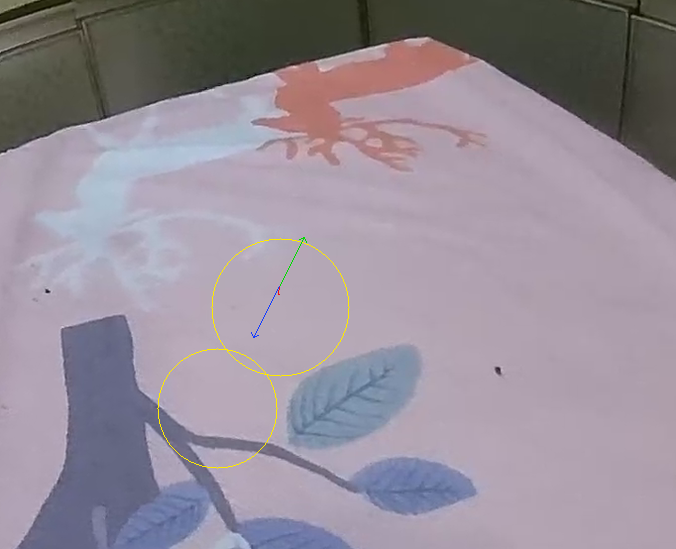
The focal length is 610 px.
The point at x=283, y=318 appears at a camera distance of 18.7cm.
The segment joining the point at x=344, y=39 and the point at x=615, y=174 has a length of 58.9cm.
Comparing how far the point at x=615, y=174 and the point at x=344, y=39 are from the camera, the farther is the point at x=344, y=39.
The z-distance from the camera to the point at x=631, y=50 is 50.5cm.
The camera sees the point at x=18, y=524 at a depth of 12.8cm.
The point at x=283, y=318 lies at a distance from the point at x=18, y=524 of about 9.8cm.
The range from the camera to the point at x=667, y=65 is 47.9cm.
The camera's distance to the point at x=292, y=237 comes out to 22.6cm.
